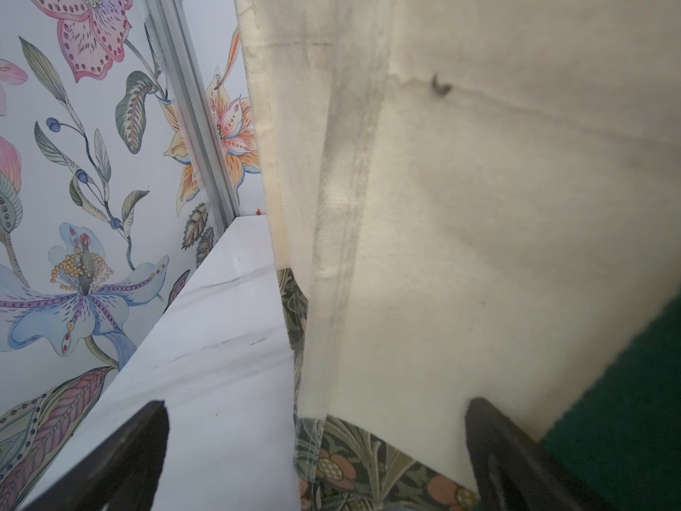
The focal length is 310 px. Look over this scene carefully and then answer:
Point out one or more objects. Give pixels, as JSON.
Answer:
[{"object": "green handle", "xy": [666, 405]}, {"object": "leafy strip", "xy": [359, 466]}]

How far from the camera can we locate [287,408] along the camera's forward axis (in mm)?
226

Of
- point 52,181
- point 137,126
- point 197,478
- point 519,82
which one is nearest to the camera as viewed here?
point 519,82

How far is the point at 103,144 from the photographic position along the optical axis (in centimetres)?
31.2

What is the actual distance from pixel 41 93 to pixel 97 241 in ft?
0.438

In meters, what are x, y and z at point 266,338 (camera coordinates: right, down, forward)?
(-0.070, 0.072, 0.283)

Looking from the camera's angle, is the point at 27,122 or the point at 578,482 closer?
the point at 578,482

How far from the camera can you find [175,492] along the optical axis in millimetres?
188

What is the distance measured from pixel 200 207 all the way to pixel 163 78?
17.7 centimetres

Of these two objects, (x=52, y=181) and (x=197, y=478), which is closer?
(x=197, y=478)

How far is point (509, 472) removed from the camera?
0.081 metres

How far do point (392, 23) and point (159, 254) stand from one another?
0.418 metres

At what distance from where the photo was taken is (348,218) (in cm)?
9.2

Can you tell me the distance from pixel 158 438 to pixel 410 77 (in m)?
0.116

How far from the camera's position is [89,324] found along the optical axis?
29.5cm

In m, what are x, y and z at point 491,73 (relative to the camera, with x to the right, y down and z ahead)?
(0.031, -0.035, 0.064)

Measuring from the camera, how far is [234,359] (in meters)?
0.267

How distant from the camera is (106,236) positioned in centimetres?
31.5
